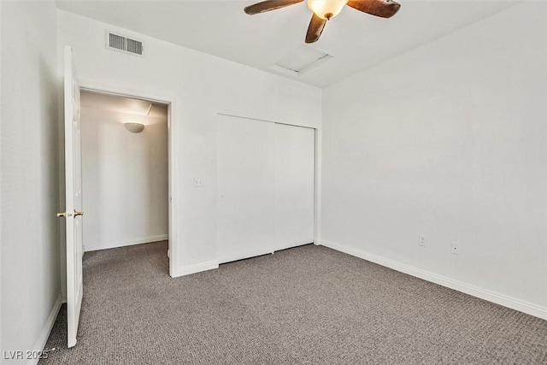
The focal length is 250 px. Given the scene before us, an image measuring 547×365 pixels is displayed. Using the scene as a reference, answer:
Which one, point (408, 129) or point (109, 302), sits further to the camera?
point (408, 129)

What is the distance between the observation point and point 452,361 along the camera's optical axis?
1562 mm

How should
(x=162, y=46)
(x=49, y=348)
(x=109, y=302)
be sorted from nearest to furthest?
(x=49, y=348) < (x=109, y=302) < (x=162, y=46)

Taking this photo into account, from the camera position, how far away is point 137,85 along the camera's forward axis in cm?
259

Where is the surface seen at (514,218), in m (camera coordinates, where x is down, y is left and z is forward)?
(0.32, -2.13, 2.21)

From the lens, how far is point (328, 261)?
11.1 ft

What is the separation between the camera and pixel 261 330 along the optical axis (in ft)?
6.09

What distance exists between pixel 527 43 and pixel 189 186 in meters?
3.48

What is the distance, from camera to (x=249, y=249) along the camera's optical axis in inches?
137

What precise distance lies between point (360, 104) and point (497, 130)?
1.61 m

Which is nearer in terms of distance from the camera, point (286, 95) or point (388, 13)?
point (388, 13)

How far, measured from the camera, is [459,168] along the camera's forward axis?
8.34ft

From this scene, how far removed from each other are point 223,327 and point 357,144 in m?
2.85

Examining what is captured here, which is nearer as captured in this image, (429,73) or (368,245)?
(429,73)

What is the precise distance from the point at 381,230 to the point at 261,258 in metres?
1.66

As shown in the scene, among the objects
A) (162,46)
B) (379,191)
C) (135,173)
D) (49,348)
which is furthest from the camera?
(135,173)

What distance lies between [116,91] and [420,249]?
3.66 metres

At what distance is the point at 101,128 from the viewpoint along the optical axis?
12.9 ft

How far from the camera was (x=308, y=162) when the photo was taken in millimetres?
4141

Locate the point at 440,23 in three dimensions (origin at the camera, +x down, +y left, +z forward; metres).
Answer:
(-1.53, -1.61, 2.41)

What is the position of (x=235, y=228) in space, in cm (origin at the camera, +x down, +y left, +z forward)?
(62, 51, 335)

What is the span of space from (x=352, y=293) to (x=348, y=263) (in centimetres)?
86

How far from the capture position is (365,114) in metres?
3.47
